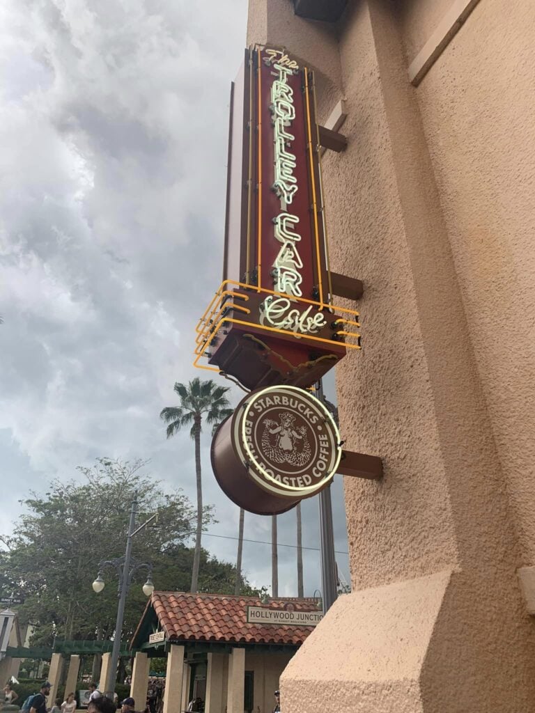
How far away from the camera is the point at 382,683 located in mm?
2961

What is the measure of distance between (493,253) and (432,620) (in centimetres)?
306

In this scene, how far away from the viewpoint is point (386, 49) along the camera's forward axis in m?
6.42

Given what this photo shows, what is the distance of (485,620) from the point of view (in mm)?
3209

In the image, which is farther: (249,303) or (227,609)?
(227,609)

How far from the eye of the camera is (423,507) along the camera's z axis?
3.74 m

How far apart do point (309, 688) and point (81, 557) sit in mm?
34008

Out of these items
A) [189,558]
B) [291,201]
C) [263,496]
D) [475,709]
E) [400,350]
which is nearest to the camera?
[475,709]

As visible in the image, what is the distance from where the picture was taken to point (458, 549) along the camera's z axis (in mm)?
3385

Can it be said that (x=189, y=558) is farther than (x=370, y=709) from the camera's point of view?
Yes

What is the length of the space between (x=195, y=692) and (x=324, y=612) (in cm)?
1454

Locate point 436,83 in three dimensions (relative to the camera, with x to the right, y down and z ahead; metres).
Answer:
(1.94, -3.14, 5.88)

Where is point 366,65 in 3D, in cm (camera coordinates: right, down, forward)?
(124, -365, 641)

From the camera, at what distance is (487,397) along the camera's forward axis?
4.21 metres

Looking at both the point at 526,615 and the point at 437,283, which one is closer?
the point at 526,615

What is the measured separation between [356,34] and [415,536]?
21.3 feet

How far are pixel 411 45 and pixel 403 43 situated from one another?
0.19 meters

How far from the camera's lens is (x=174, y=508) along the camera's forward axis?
38.1m

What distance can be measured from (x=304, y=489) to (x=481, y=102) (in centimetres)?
421

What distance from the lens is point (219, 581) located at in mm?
44312

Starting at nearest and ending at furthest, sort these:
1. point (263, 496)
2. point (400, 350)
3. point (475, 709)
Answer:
point (475, 709) < point (263, 496) < point (400, 350)

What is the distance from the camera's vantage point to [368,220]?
5.41 m

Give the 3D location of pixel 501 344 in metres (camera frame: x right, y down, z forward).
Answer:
(1.92, -0.10, 4.21)
